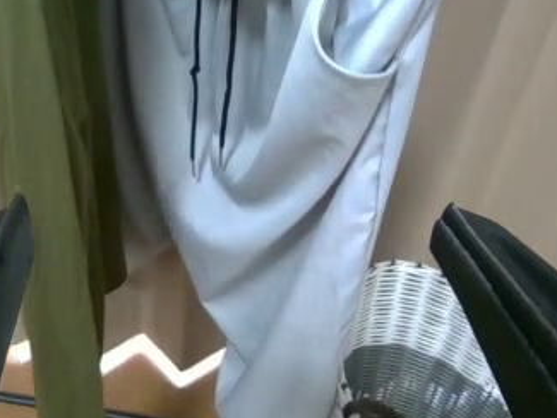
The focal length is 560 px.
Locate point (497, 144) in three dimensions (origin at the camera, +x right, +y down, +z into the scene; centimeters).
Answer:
(33.8, -9.9, 93.8)

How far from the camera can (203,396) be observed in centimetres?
102.7

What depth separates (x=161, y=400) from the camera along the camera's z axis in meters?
1.006

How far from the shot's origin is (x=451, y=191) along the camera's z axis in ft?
3.250

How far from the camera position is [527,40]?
823 mm

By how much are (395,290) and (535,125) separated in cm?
33.6

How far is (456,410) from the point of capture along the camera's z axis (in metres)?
0.855

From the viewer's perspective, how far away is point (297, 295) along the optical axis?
1.827ft

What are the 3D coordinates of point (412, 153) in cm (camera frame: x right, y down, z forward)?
(20.7, -8.7, 92.8)

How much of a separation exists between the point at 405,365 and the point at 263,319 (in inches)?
13.42

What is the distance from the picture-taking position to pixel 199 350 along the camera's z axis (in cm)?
110.0

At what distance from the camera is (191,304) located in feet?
3.671

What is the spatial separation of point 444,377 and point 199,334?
49.1 centimetres

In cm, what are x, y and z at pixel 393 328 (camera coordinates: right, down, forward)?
(17.1, 18.2, 86.8)

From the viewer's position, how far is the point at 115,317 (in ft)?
3.569

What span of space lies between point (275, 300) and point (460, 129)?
46.1cm
